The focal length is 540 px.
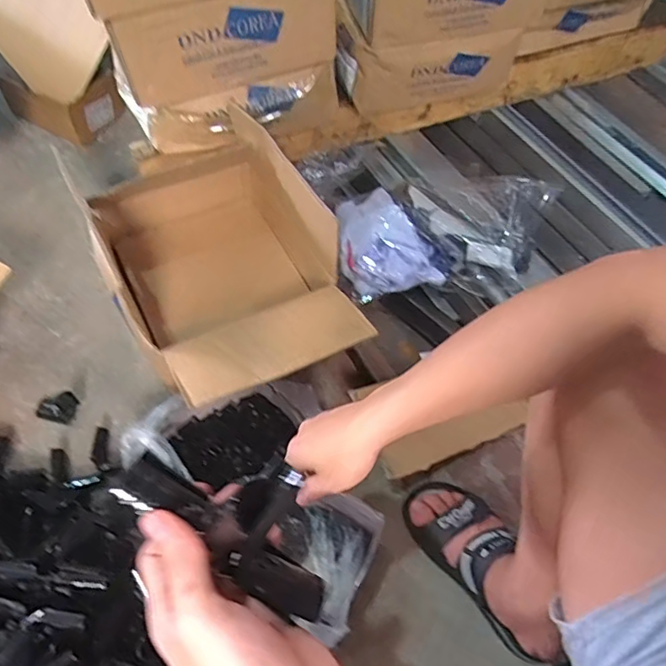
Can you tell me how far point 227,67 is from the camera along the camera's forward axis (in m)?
0.771

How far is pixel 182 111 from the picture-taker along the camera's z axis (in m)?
0.804

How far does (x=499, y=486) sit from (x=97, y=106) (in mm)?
1014

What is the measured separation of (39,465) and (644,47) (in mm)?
1421

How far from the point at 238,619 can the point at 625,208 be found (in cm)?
106.7

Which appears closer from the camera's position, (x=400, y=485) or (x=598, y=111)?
(x=400, y=485)

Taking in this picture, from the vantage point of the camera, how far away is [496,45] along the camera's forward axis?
922mm

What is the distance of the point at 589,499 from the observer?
489 millimetres

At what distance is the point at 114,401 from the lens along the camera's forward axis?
82.6 centimetres

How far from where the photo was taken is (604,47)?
1124 mm

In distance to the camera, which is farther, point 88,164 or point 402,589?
point 88,164

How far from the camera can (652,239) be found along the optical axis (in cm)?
102.4

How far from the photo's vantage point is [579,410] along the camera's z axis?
1.488 ft

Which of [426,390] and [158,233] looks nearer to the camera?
[426,390]

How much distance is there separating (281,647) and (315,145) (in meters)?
0.884

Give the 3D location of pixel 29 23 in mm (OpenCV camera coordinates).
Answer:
(-593, -605, 1055)

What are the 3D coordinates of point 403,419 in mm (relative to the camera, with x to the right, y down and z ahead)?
(60, 73, 459)

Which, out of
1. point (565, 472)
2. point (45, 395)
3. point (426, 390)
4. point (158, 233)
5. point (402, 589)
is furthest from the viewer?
point (158, 233)

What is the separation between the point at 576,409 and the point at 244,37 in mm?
644

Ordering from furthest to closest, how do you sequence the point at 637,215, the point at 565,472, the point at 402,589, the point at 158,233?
the point at 637,215, the point at 158,233, the point at 402,589, the point at 565,472

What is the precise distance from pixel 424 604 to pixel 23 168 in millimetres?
1059

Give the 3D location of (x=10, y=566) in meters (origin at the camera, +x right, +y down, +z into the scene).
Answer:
(-0.347, 0.251, 0.582)

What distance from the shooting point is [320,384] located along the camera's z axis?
2.829 feet
